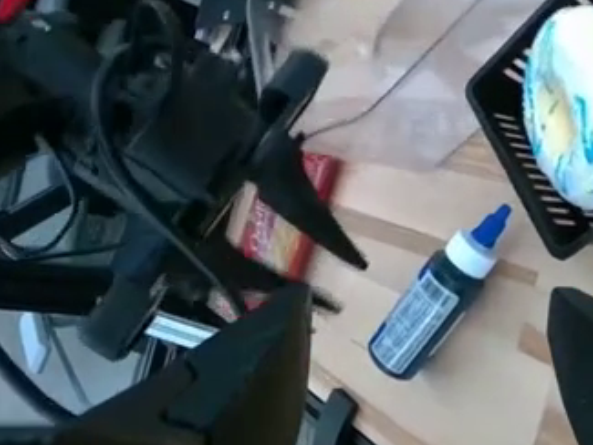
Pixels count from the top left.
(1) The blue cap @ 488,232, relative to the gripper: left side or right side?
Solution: right
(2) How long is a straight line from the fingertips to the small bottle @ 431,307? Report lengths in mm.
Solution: approx. 232 millimetres
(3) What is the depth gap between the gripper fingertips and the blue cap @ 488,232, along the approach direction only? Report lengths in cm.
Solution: approx. 20.5 centimetres
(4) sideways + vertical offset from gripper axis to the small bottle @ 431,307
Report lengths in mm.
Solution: 20 millimetres right and 115 millimetres down
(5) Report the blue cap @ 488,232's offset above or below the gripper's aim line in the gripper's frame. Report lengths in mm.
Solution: 71 millimetres down
